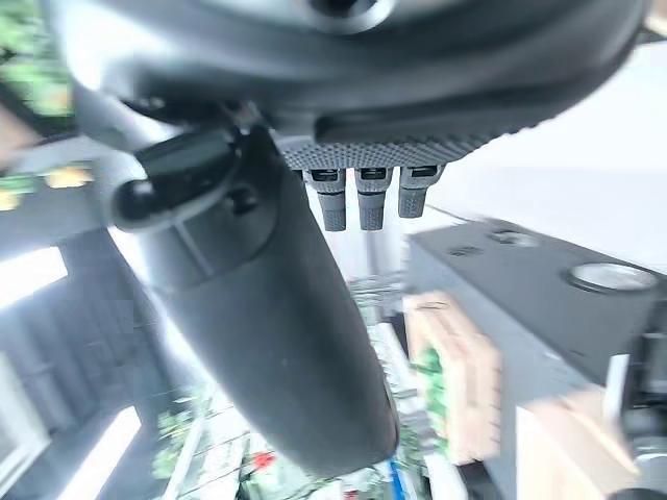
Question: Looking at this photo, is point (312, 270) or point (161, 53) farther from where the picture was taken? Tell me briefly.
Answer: I think point (312, 270).

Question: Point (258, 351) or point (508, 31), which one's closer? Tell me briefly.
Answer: Point (508, 31) is nearer the lens.

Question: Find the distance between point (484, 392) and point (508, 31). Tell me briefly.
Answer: That's roughly 92.7 centimeters.

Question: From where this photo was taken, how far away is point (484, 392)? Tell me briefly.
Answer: The camera is 80.3 centimeters from point (484, 392).

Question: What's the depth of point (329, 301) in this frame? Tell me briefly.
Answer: About 6.6 centimeters.

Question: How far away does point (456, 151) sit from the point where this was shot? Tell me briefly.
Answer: 7.4 centimeters.

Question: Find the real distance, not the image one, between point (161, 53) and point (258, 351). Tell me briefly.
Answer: About 5.0 centimeters.

